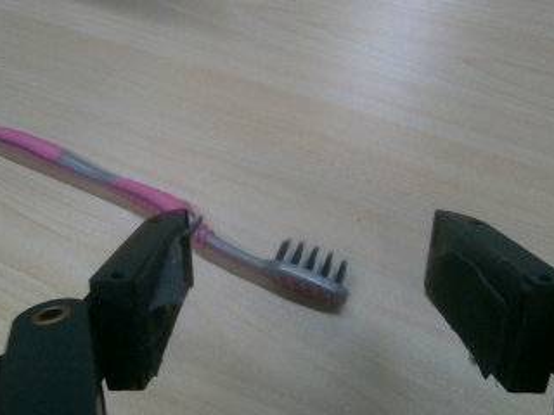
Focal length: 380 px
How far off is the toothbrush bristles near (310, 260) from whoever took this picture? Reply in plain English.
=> Looking through the camera, the toothbrush bristles near (310, 260) is about 152 millimeters away.
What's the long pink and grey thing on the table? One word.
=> Toothbrush
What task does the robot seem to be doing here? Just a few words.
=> Picking an item up off the table
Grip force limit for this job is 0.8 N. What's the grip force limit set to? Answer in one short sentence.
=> The grip force limit is 0.8 N.
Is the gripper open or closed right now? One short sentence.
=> The gripper is open.
